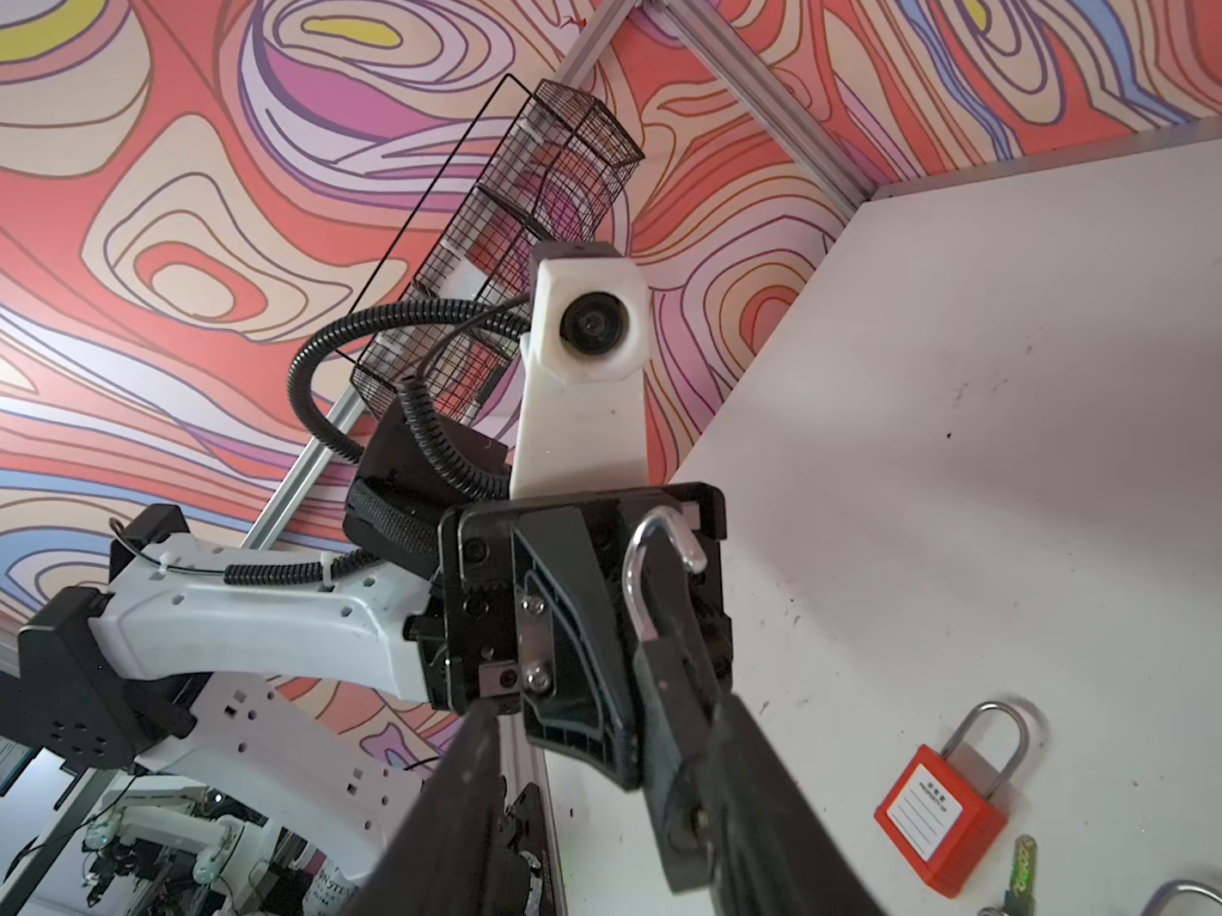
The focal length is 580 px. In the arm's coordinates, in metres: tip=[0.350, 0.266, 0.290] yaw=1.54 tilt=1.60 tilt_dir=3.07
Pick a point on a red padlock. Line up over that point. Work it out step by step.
Red padlock: pixel (940, 821)
Going straight down, the gripper lands at: (679, 787)
Error right in the image: about -0.041 m (measured parallel to the ground, though from here the point appears right of the landing spot)
Error up in the image: about 0.110 m (measured parallel to the ground, though from here the point appears below the landing spot)
Image right, in the arm's axes = (cos(yaw), sin(yaw)) = (cos(1.54), sin(1.54)) = (0.031, 1.000)
Image up, in the arm's axes = (-sin(yaw), cos(yaw)) = (-1.000, 0.031)
Move = error right * image right + error up * image up = -0.041 * (0.031, 1.000) + 0.110 * (-1.000, 0.031) = (-0.111, -0.038) m
New position = tip + move = (0.350, 0.266) + (-0.111, -0.038) = (0.239, 0.228) m
Length of the move = sqrt((-0.111)^2 + (-0.038)^2) = 0.117 m
Lined up already (within 0.02 m)? 0.117 >= 0.02, so no
